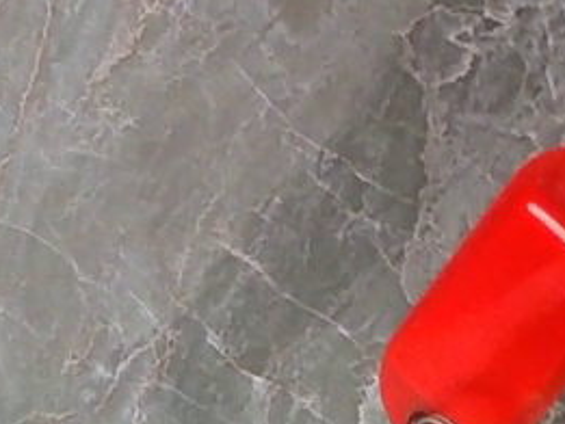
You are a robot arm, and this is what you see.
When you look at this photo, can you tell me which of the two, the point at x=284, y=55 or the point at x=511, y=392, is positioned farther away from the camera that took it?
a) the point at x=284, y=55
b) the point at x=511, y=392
a)
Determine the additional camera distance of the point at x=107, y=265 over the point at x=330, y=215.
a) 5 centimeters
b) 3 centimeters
b)
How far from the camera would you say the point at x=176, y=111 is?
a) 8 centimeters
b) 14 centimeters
b)
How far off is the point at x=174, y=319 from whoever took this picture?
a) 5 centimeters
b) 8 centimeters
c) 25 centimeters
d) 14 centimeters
d)
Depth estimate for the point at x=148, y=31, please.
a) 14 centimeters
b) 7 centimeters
a)
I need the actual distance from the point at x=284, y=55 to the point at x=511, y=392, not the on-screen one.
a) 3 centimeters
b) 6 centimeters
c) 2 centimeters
b)
